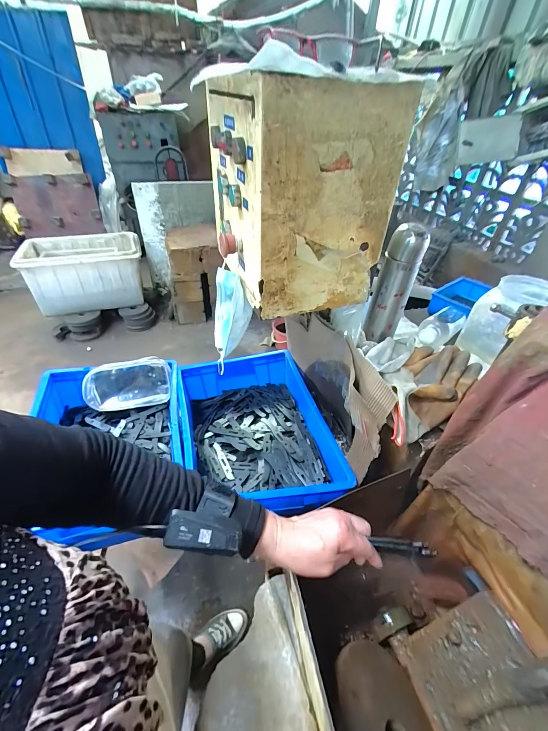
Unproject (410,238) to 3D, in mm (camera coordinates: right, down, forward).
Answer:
(231, -215, 547)

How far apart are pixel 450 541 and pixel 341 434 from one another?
0.323m

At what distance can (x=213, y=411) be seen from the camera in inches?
33.25

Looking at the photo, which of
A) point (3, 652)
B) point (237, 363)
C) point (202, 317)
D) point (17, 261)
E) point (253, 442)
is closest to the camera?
point (3, 652)

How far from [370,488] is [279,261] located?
353mm

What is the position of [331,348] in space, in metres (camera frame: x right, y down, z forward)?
(0.118, -0.034, 0.656)

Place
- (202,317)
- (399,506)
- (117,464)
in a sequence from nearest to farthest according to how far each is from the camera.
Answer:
(117,464), (399,506), (202,317)

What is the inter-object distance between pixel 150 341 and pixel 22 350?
0.767m

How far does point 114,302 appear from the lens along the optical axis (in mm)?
2114

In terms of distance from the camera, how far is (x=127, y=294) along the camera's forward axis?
209.4 centimetres

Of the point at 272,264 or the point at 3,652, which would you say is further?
the point at 272,264

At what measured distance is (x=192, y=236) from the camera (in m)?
2.012

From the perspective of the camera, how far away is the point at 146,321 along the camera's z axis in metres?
2.205

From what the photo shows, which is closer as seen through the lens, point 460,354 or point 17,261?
point 460,354

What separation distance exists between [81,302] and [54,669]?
86.10 inches

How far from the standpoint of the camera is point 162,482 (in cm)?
33.5

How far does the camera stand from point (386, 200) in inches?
17.67

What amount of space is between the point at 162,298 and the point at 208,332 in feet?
1.770

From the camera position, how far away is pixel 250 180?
1.390ft

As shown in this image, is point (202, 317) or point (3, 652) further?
point (202, 317)

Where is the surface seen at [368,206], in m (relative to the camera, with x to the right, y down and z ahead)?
(0.130, -0.219, 0.446)

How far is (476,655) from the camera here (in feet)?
1.233

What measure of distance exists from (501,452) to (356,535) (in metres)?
0.196
